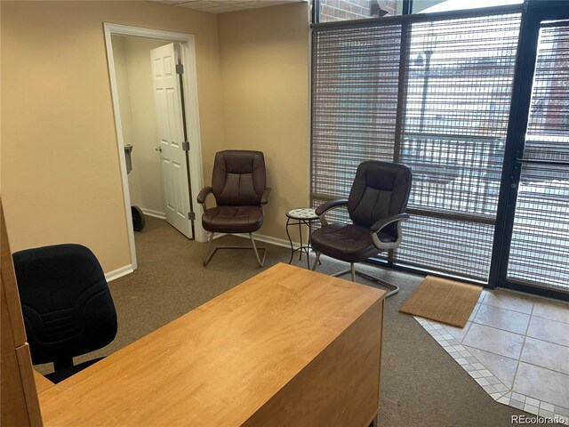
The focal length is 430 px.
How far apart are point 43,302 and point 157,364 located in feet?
2.28

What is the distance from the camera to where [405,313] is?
10.5ft

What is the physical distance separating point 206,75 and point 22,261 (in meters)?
3.28

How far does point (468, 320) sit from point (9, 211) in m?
3.42

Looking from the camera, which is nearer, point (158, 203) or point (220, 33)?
point (220, 33)

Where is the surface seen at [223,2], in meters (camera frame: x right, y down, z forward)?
(-0.56, -1.93, 3.91)

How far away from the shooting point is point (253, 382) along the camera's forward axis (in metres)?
1.32

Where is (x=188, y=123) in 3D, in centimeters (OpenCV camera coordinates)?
(-101, -96, 453)

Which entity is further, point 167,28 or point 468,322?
point 167,28

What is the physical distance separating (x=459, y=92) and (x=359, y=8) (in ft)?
3.98

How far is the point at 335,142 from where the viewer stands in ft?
13.4

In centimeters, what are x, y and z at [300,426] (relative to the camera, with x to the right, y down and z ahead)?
(6, 72, 145)

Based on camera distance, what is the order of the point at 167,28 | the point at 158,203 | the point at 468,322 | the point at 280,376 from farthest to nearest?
the point at 158,203 > the point at 167,28 > the point at 468,322 > the point at 280,376

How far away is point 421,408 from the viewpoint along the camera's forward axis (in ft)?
7.33

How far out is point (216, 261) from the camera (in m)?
4.25

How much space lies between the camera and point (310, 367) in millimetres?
1439

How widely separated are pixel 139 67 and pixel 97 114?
6.50 feet

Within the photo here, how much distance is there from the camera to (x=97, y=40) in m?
3.46

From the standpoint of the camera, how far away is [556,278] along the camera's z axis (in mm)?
3307

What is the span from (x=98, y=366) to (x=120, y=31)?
123 inches

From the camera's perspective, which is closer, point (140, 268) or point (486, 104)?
point (486, 104)

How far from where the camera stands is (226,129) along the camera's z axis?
483 cm

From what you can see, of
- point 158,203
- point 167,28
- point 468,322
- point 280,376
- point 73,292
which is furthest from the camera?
point 158,203
